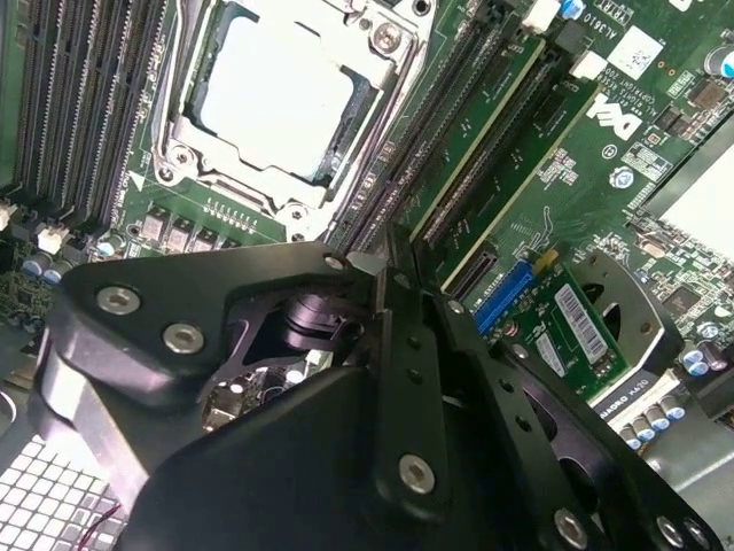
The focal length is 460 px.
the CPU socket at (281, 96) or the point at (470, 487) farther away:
CPU socket at (281, 96)
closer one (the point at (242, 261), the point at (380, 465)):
point at (380, 465)
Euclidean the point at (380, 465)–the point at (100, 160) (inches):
6.3
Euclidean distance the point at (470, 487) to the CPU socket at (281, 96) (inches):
5.0
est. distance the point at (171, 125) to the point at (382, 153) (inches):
3.0
